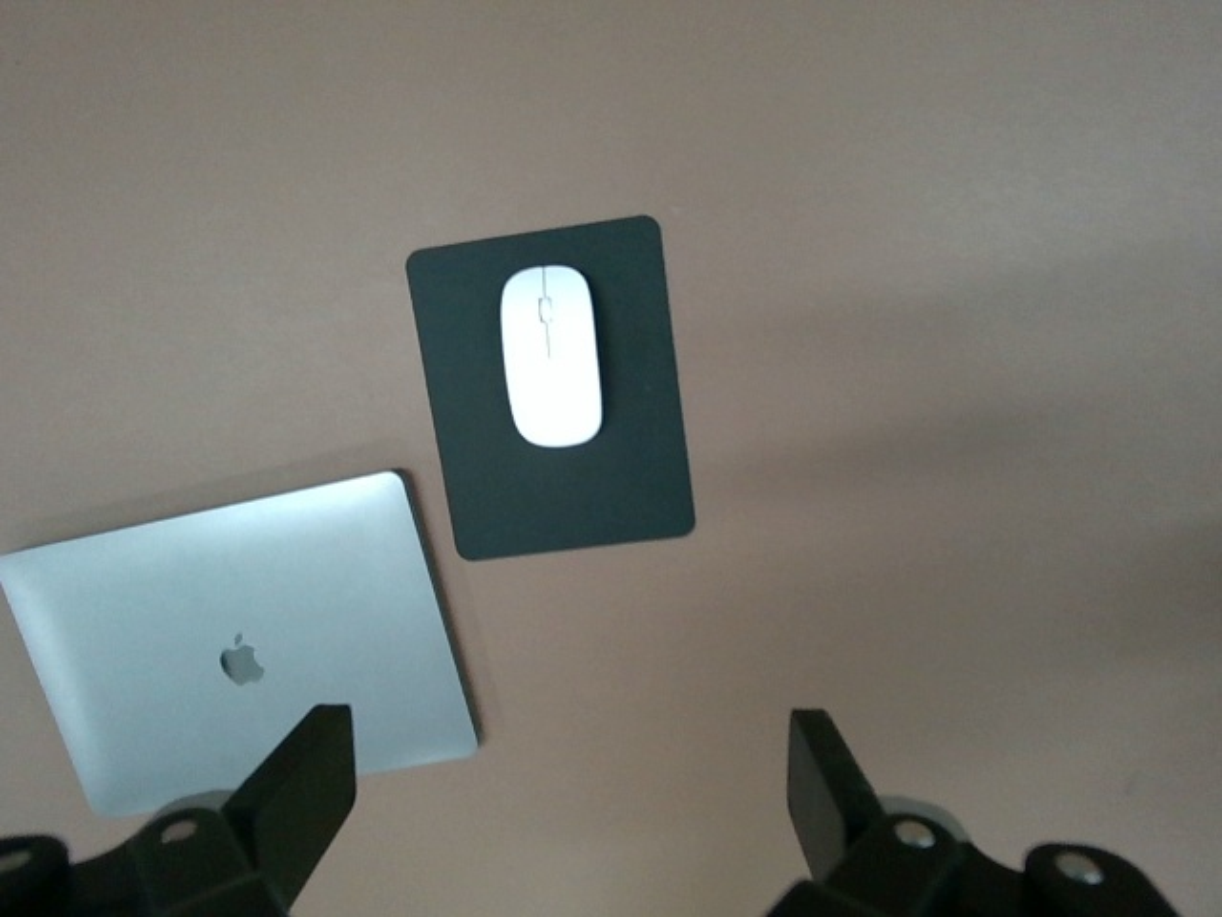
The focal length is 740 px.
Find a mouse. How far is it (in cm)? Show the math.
Location: (548, 339)
Opposite edges: (542, 267), (559, 447)
Span in pixels = sqrt((559 - 542)**2 + (447 - 267)**2) = 181 px
Actual span ~ 11.4 cm
Depth = focal length * actual span / span in pixels = 740 * 11.4 / 181 = 46.6 cm
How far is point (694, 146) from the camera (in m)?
0.456
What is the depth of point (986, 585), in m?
0.500
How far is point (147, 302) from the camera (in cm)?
48.7
